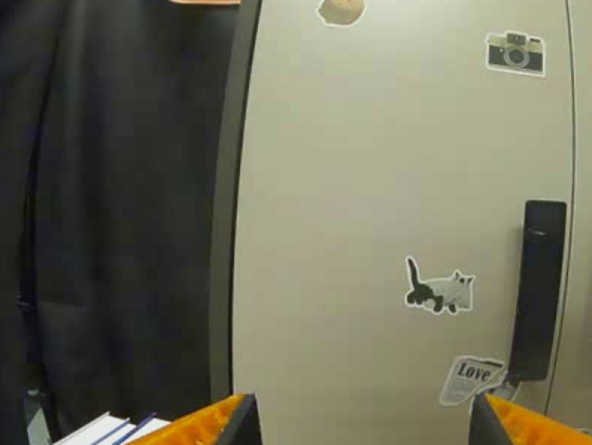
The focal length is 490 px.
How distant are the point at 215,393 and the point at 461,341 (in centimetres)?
19.2

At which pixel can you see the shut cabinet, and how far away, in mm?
(464, 244), 318 mm

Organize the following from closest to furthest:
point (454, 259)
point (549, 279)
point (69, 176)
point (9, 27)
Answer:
point (549, 279), point (454, 259), point (9, 27), point (69, 176)

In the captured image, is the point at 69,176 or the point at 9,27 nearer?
the point at 9,27

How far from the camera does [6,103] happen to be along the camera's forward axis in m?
0.593

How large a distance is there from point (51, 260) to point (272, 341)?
1.676 ft

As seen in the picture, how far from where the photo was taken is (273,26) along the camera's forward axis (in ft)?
1.085

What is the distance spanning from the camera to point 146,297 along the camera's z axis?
0.711 metres

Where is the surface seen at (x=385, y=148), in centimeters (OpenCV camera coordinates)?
(6.2, -5.8, 32.3)

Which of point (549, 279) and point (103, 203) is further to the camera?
point (103, 203)

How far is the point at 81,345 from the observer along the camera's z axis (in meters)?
0.705

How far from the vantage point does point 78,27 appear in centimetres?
65.9

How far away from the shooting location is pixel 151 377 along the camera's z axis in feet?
2.369

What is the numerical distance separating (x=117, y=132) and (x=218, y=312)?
472mm

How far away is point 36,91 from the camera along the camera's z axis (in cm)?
63.5

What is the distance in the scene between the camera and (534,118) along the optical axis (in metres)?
0.307

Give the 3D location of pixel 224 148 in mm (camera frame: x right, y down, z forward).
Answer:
(-52, -59, 337)

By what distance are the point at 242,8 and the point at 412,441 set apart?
0.403m
